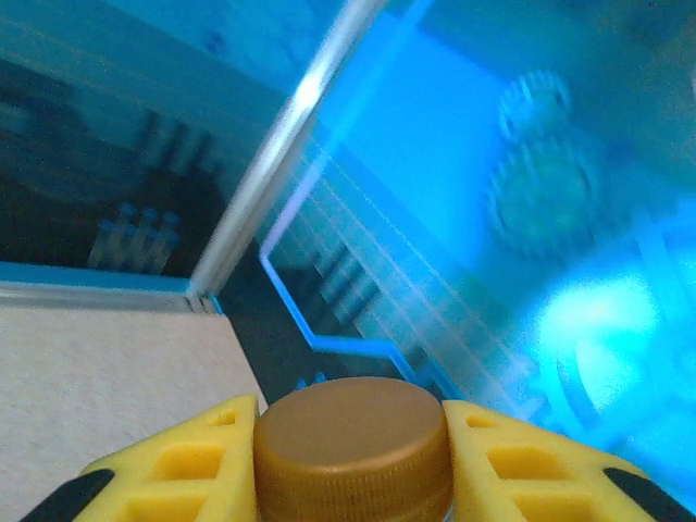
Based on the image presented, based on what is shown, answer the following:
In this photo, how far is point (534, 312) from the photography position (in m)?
0.451

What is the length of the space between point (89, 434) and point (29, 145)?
1.252ft

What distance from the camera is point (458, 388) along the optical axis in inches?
19.54

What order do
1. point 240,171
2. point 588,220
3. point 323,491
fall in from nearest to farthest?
point 323,491 → point 588,220 → point 240,171

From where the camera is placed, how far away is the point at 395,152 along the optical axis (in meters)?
0.600

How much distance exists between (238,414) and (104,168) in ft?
2.182

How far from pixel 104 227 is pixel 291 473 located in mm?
737

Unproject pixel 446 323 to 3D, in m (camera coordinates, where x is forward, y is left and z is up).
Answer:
(0.518, -0.118, -0.071)

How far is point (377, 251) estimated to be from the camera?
601mm

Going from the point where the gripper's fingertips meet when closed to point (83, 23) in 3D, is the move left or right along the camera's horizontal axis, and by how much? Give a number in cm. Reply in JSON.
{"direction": "left", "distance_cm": 31.7}

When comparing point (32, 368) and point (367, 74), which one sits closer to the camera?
point (32, 368)

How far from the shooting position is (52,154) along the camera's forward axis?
57.7cm

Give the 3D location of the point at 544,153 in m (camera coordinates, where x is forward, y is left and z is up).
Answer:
(0.462, -0.212, 0.122)

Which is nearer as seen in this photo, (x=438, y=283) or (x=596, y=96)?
(x=596, y=96)

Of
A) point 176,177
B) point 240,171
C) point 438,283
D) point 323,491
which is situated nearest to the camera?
point 323,491

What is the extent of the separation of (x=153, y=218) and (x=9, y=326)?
260mm

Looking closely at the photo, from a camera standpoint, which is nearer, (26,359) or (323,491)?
(323,491)

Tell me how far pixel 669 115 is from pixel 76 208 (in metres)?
0.758

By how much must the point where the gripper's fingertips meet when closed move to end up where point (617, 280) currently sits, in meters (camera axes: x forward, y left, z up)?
(0.310, -0.254, 0.021)

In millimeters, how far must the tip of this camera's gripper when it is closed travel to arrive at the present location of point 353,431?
15

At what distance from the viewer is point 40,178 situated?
0.590 m

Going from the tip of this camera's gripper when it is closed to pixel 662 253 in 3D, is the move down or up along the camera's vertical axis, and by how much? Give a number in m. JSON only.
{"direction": "up", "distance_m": 0.045}

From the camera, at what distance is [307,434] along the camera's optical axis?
7.9 cm

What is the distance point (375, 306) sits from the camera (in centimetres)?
59.2

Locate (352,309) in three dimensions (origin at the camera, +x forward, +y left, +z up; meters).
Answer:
(0.619, -0.005, -0.064)

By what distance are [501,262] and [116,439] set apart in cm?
51.5

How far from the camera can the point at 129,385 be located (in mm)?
593
